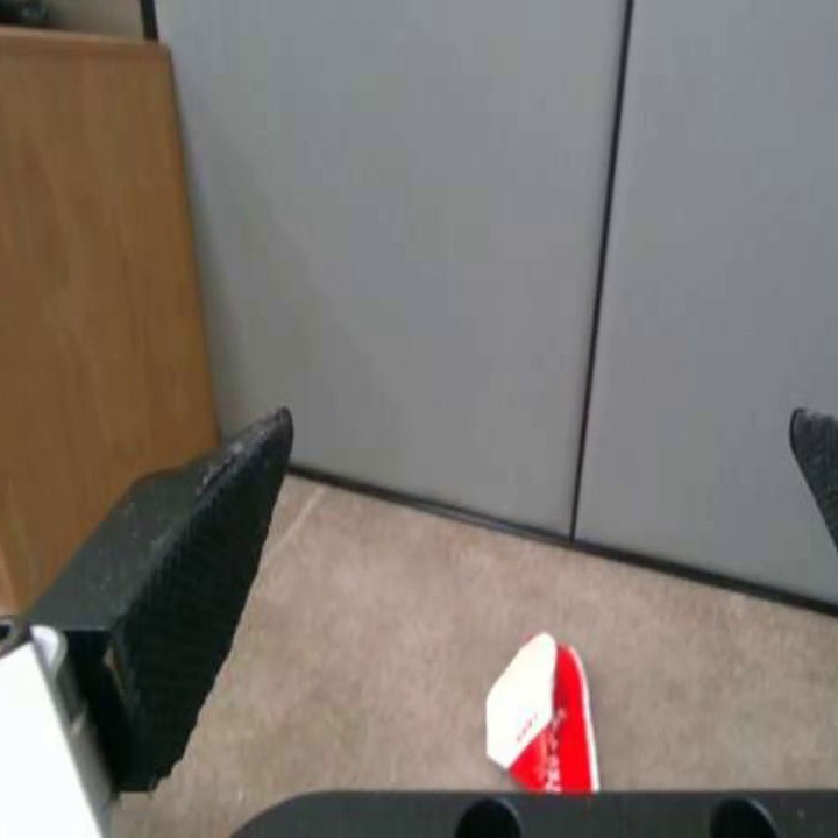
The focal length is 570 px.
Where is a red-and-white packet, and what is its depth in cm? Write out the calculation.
Location: (538, 705)
Edge pixels: (486, 719), (589, 710)
Span in pixels = √((589 − 486)² + (719 − 710)²) = 103 px
Actual span ≈ 9.9 cm
Depth = focal length × actual span ÷ span in pixels = 570 × 9.9 ÷ 103 = 54.8 cm
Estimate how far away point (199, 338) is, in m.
0.80
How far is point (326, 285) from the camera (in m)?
0.73
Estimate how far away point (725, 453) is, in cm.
64.0
